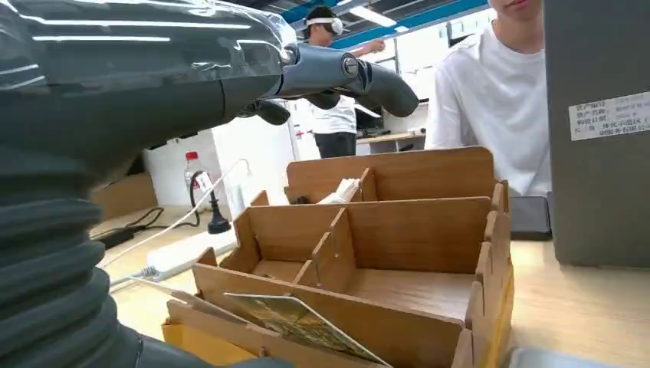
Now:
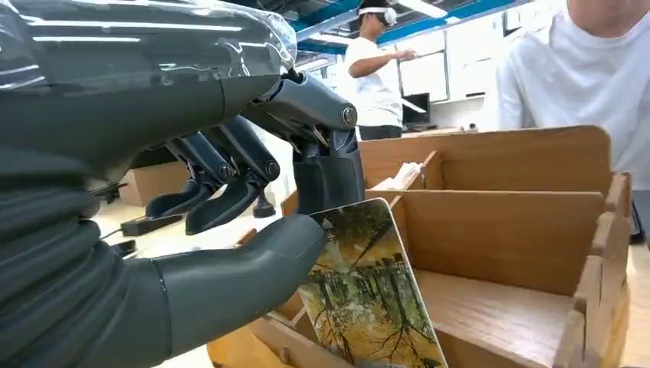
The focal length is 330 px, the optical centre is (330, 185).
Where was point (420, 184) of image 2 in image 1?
[359, 196]
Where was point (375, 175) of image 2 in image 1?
[320, 190]
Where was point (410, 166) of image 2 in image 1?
[349, 182]
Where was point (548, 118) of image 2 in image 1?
[483, 126]
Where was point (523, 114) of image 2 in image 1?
[461, 123]
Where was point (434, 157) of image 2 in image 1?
[369, 173]
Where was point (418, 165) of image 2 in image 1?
[356, 181]
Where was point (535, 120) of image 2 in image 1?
[472, 128]
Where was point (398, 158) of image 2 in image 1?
[339, 174]
